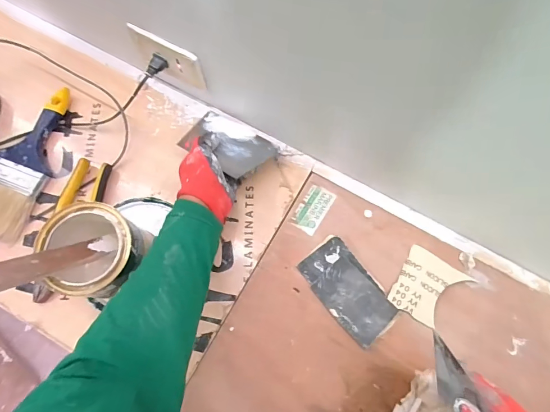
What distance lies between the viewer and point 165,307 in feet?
1.232

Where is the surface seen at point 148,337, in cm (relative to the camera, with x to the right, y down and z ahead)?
(-11.9, 12.4, 34.7)

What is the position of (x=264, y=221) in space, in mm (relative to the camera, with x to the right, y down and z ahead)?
(-16, 24, 564)

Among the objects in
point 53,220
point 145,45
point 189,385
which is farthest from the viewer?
point 145,45

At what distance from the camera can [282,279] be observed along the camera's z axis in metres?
0.536

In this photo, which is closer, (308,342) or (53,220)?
(53,220)

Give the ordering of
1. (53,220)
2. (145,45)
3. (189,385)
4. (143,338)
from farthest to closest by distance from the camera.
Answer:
(145,45)
(189,385)
(53,220)
(143,338)

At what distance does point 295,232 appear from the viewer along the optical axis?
0.557 m

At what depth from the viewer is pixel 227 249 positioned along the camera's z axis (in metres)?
0.548

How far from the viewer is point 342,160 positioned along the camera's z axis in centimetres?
53.7

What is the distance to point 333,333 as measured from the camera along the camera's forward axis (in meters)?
0.506

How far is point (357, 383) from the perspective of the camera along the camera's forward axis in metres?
0.490

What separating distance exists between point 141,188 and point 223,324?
0.250 metres

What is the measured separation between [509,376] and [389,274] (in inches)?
8.25

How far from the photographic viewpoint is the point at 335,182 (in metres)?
0.583

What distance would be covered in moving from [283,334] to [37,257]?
1.041 feet

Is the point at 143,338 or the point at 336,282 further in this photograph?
the point at 336,282

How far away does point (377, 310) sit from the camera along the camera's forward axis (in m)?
0.512

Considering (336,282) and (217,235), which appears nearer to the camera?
(217,235)

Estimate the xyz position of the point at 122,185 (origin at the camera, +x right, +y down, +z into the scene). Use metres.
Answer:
(-0.242, -0.033, 0.586)

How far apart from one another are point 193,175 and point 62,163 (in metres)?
0.263

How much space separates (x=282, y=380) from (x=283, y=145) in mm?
353

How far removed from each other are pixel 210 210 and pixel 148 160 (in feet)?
0.649
